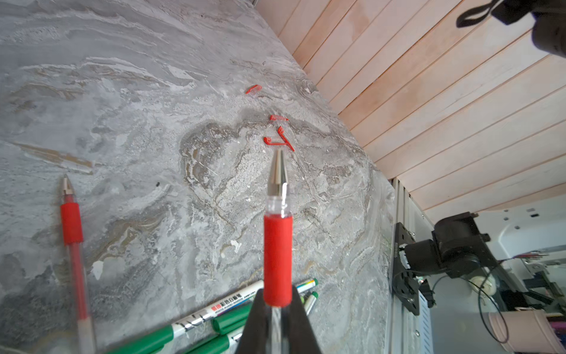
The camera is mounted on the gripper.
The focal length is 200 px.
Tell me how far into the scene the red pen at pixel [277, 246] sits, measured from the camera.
~7 centimetres

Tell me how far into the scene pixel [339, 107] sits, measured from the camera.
~66 centimetres

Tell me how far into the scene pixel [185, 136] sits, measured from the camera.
~24 centimetres

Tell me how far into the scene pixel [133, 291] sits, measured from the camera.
~15 centimetres

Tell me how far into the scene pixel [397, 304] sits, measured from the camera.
~36 centimetres

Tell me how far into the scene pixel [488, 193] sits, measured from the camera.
~60 centimetres

